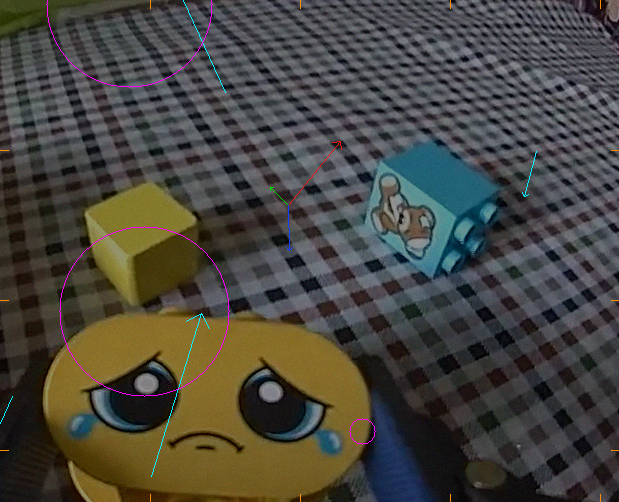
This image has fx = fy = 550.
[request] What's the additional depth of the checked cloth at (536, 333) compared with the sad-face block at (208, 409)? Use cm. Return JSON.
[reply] {"result_cm": 10.0}
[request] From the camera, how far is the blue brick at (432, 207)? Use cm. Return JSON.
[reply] {"result_cm": 19.2}
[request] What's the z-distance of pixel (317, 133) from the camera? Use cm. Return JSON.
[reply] {"result_cm": 26.7}
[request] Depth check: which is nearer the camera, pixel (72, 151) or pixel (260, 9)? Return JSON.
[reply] {"result": "pixel (72, 151)"}
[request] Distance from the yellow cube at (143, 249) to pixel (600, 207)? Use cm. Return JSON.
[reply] {"result_cm": 22.8}
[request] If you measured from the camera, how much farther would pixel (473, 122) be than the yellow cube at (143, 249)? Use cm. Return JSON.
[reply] {"result_cm": 13.5}
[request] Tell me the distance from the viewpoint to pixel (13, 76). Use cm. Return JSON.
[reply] {"result_cm": 27.8}
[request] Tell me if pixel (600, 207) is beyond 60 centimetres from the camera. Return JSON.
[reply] {"result": false}
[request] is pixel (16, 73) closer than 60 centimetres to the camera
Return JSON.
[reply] {"result": true}
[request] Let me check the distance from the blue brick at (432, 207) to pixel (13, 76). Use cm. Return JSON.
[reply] {"result_cm": 24.9}
